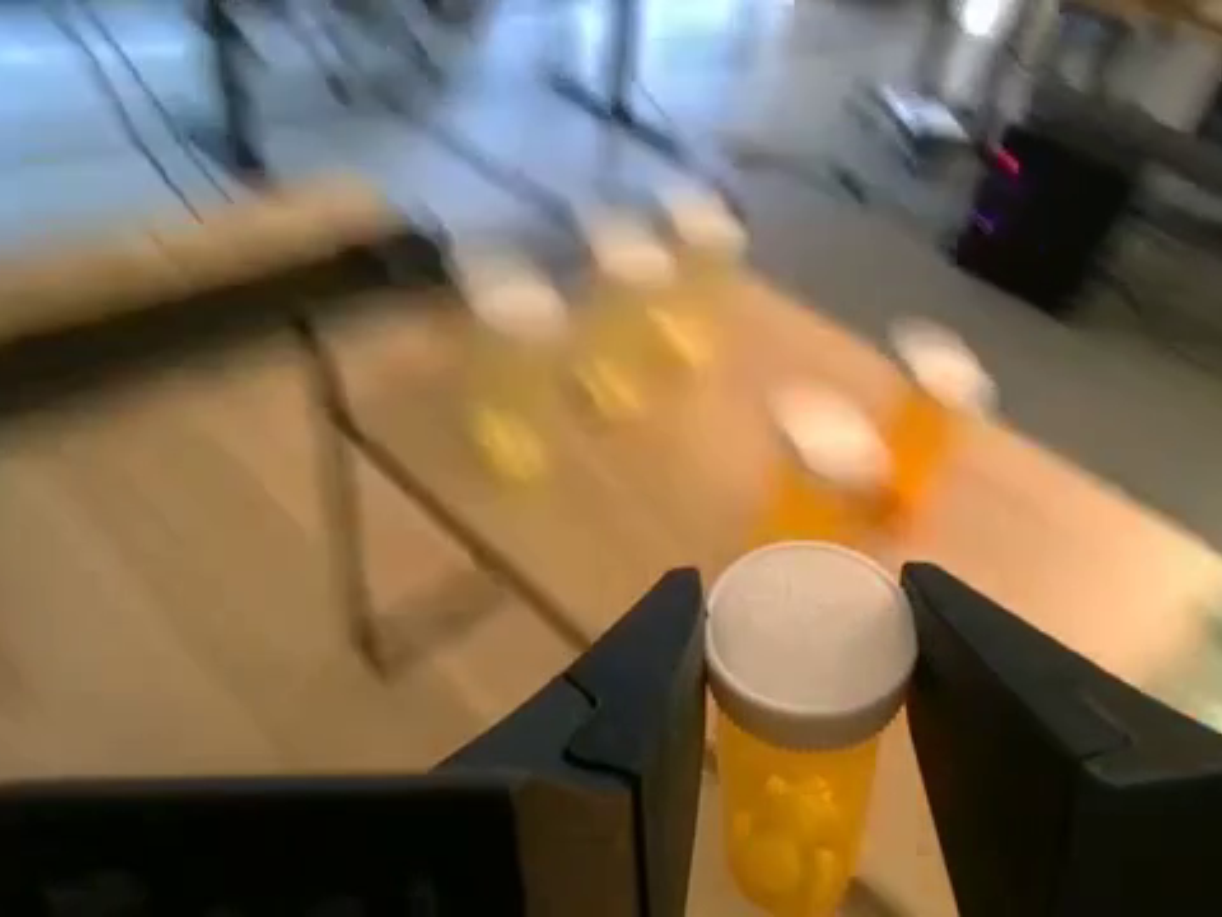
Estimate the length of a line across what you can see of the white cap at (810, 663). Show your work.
Physical span ≈ 2.5 cm
Edge pixels: (810, 543), (810, 747)
Span in the image = 747 - 543 = 204 px
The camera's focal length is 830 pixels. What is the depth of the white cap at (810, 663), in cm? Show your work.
Distance from the camera = focal length * physical span / span in the image = 830 * 2.5 / 204 = 10.2 cm
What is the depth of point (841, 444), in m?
0.211
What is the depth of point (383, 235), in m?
0.607
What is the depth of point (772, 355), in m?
0.349
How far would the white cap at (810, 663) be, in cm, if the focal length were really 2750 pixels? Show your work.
Distance from the camera = focal length * physical span / span in the image = 2750 * 2.5 / 204 = 33.7 cm
